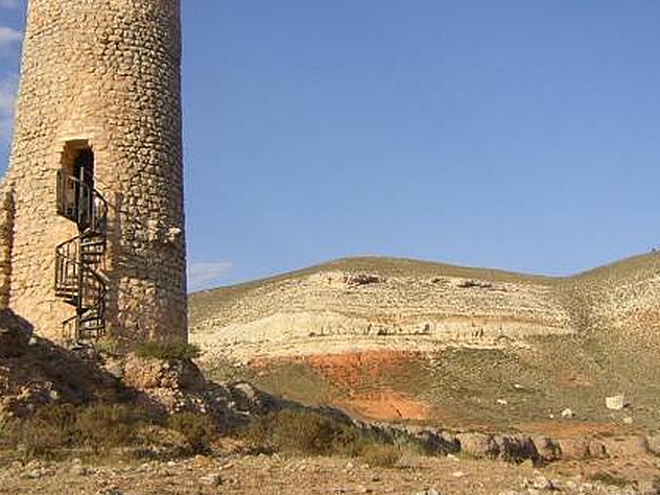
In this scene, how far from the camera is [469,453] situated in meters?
20.1

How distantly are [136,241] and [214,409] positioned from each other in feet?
11.0

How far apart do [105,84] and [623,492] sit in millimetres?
9861

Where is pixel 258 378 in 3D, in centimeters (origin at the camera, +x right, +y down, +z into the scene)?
(-329, 603, 4386)

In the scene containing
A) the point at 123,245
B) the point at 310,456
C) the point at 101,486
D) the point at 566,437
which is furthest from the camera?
the point at 566,437

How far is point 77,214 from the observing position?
14761 mm

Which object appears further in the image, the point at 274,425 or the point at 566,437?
the point at 566,437

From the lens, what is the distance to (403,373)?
150 ft

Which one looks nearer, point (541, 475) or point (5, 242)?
point (541, 475)

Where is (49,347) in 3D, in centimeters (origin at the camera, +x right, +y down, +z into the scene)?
(-357, 127, 1215)

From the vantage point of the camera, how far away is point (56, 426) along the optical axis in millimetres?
10370

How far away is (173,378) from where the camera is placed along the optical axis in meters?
12.9

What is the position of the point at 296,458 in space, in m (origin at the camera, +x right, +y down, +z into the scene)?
(-0.38, 2.35, 10.62)

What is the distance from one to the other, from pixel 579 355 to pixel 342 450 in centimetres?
3944

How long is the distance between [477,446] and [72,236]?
11886mm

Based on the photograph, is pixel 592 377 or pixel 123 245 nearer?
pixel 123 245

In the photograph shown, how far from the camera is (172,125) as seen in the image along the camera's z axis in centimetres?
1594

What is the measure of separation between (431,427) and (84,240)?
16.2 metres

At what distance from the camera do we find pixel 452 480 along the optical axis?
994 cm

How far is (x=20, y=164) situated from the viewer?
51.6ft

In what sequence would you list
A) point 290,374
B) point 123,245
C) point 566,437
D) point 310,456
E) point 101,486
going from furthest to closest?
1. point 290,374
2. point 566,437
3. point 123,245
4. point 310,456
5. point 101,486

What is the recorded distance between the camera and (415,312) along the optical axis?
52.6 meters

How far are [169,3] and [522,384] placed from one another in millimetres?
31760
